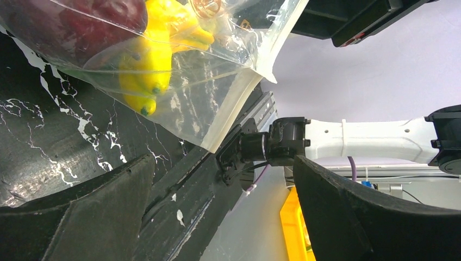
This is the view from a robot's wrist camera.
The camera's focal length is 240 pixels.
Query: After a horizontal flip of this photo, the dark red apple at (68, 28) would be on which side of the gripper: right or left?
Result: right
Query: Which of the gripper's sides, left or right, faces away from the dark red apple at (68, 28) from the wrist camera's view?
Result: right
